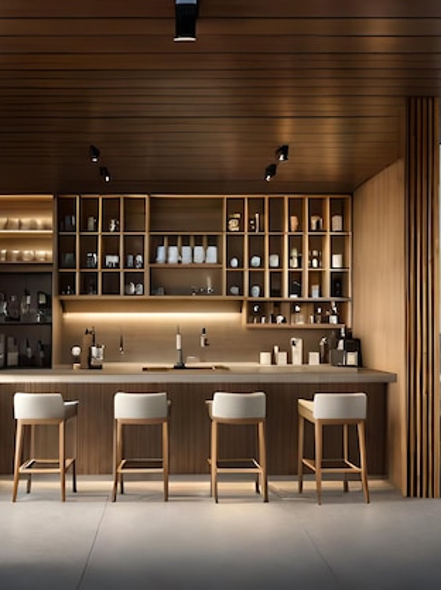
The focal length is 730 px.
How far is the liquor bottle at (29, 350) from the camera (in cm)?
868.0
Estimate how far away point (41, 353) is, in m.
8.688
